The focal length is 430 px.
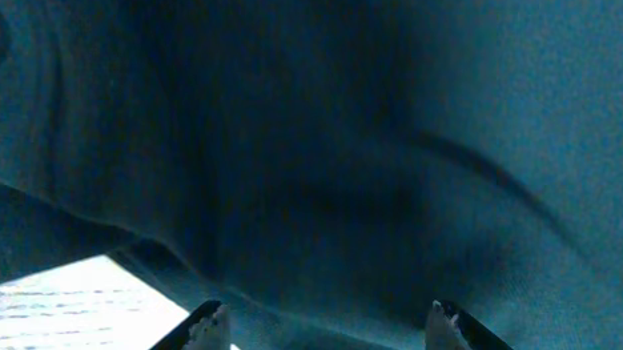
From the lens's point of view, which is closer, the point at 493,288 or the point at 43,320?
the point at 43,320

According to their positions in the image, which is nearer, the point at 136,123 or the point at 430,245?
the point at 136,123

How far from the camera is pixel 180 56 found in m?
0.11

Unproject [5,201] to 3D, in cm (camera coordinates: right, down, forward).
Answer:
(-7.2, 0.6, 10.4)

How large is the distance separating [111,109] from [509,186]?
117 mm

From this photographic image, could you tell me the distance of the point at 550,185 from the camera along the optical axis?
139 mm

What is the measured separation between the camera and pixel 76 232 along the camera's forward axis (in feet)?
0.36

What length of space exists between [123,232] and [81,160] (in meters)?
0.02

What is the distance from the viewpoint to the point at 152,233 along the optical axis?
11.1 cm

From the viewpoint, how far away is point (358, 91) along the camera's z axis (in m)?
0.12

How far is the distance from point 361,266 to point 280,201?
0.03m

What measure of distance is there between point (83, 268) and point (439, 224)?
0.324 feet

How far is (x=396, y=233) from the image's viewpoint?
12.6 centimetres

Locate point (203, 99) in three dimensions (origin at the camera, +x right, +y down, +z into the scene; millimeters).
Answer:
(-28, -20, 113)

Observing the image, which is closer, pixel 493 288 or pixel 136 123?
pixel 136 123

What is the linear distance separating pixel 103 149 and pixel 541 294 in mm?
138

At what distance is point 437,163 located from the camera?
0.419 ft

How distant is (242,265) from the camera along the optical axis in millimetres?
117

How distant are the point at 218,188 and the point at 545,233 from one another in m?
0.10

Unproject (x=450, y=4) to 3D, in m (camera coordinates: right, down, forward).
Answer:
(0.041, -0.050, 0.123)

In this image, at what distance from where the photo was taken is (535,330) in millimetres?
140
